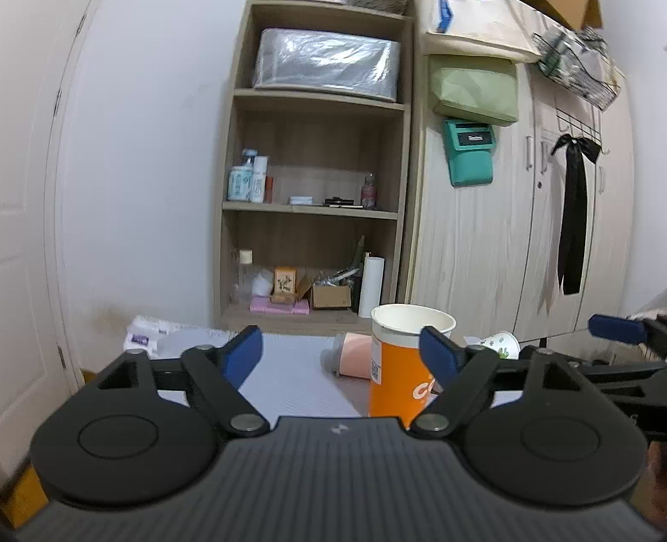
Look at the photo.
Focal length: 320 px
Going straight from the surface at 566,212 to the surface at 458,83 covers 48.2 centimeters.
Relative to the camera, the surface at 476,137 sits at a depth of 67.7 centimeters.
The range from the camera to the surface at 316,316 is 89.1 centimeters.
From where the picture was taken, the surface at 215,277 is about 78.1 centimeters away.
distance from the surface at 476,137 to the surface at 345,244 is roughly 56.4 centimeters
The surface at 345,244 sits 107.7 centimeters from the camera.
The surface at 458,83 is at a depth of 60.5 centimeters.
As far as I can tell, the surface at 566,212 is 71.8 centimeters from the camera.
